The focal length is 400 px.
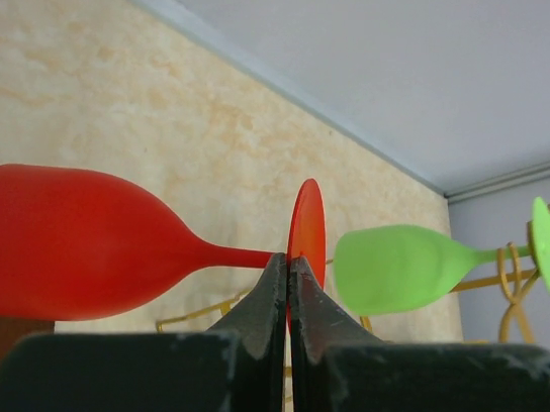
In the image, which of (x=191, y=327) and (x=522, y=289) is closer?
(x=522, y=289)

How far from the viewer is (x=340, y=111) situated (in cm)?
74.7

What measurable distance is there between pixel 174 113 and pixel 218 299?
0.24 meters

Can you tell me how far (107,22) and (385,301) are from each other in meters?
0.44

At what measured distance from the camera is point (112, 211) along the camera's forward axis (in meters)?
0.18

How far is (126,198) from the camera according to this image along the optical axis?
183 millimetres

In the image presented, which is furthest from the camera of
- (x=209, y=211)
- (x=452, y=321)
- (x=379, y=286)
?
(x=452, y=321)

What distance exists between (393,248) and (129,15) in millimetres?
427

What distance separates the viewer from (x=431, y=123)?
77.2 centimetres

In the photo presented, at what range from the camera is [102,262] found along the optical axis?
172 millimetres

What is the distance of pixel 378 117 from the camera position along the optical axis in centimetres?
76.3

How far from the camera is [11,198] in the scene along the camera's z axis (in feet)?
0.60

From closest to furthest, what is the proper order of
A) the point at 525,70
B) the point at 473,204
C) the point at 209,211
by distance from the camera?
the point at 209,211, the point at 525,70, the point at 473,204

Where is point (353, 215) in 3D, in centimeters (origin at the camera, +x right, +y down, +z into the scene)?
(14.0, 1.7, 69.9)

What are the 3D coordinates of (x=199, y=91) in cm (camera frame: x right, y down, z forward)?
(-10.2, -15.5, 54.1)

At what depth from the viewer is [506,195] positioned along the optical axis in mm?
940

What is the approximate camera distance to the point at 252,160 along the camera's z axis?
0.57 m

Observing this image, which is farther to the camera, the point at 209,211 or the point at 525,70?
the point at 525,70

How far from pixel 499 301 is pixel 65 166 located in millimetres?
900

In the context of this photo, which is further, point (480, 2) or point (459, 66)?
point (459, 66)

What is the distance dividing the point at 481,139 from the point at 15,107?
2.649 ft

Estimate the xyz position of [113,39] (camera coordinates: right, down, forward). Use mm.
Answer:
(-190, -196, 474)
